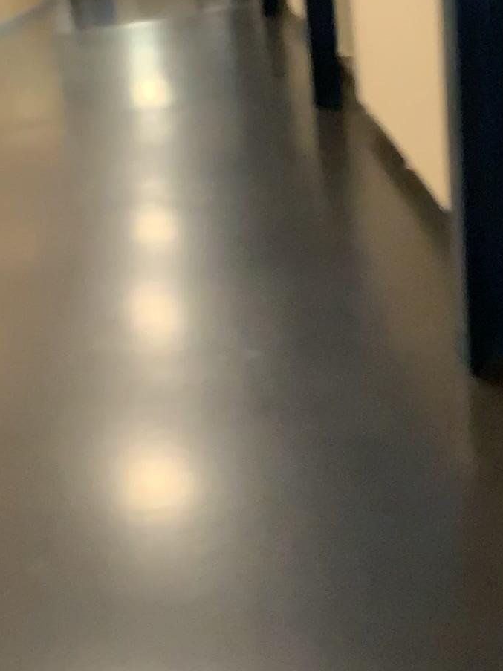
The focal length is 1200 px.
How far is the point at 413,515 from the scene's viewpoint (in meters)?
2.49

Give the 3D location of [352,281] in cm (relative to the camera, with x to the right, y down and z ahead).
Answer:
(31, -17, 377)

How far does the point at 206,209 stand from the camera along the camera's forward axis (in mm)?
4675

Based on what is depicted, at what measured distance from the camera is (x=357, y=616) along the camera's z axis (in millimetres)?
2202

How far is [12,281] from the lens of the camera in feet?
13.8

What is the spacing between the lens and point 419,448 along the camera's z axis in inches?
108

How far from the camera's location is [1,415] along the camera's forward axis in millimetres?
3201

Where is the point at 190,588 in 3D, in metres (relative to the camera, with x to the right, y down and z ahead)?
(-0.12, 0.50, 2.35)

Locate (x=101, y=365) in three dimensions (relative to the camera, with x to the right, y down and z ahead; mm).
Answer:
(-431, 86, 3426)

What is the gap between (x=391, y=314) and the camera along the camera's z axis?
348 centimetres

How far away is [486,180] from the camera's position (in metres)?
2.91

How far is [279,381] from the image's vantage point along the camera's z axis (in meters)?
3.17
